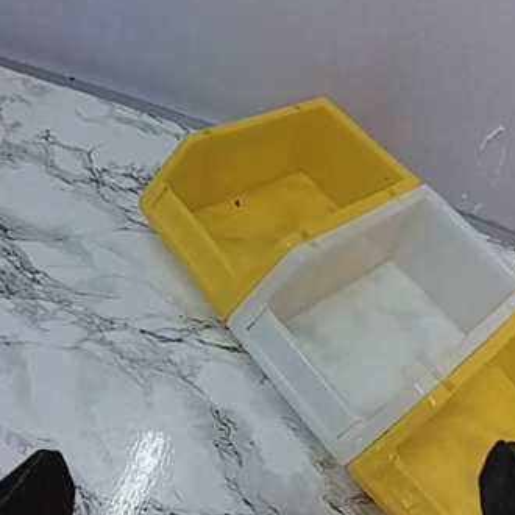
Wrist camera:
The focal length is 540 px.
How much farther forward along the approach axis is the white bin near [389, 309] than the fingertips, in m?
0.275 metres
Robot self-check: advance 0.6 metres in gripper direction; still short of the yellow bin near [272, 192]?
No
How much left-right adjustment before the fingers are lined up with the white bin near [389, 309], in m?
Right by 0.091 metres
